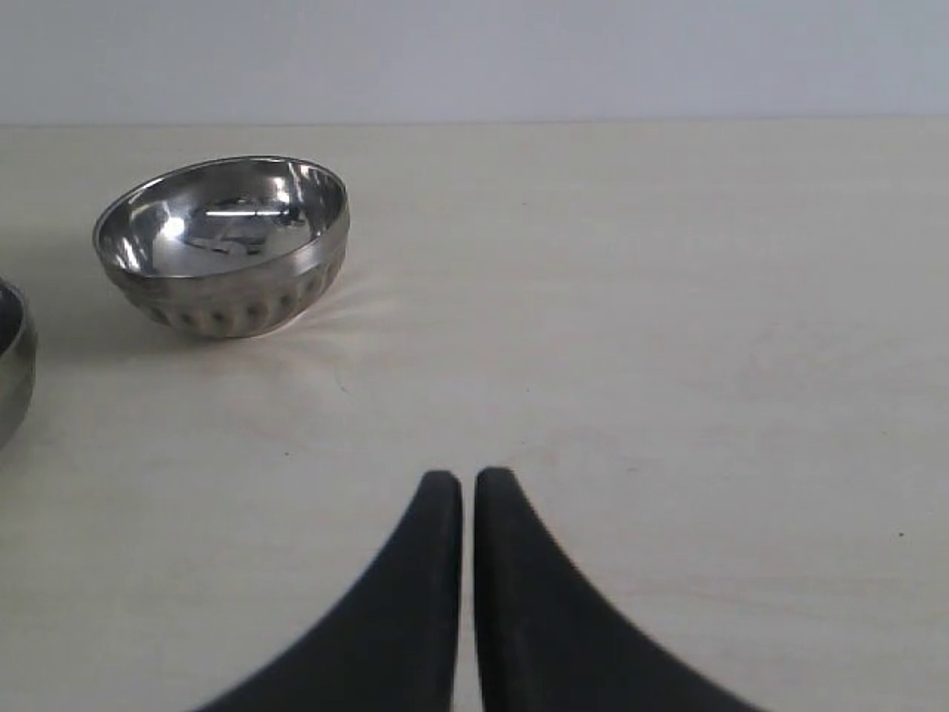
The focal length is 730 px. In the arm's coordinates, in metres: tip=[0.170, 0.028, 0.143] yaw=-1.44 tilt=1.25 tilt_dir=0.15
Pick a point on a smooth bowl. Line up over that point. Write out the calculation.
Smooth bowl: at (223, 245)
Going straight down, the gripper lands: below the picture
Gap right in the picture ~ -0.165 m
Gap up in the picture ~ 0.328 m
Picture right, in the arm's axes = (cos(yaw), sin(yaw)) = (cos(-1.44), sin(-1.44)) = (0.130, -0.991)
Picture up, in the arm's axes = (-sin(yaw), cos(yaw)) = (0.991, 0.130)
Move = gap right * picture right + gap up * picture up = -0.165 * (0.130, -0.991) + 0.328 * (0.991, 0.130) = (0.304, 0.206) m
Goal = tip + move = (0.170, 0.028) + (0.304, 0.206) = (0.474, 0.234) m
Distance to move = sqrt(0.304**2 + 0.206**2) = 0.367 m
Lined up before the move (within 0.02 m)? 0.367 >= 0.02, so no
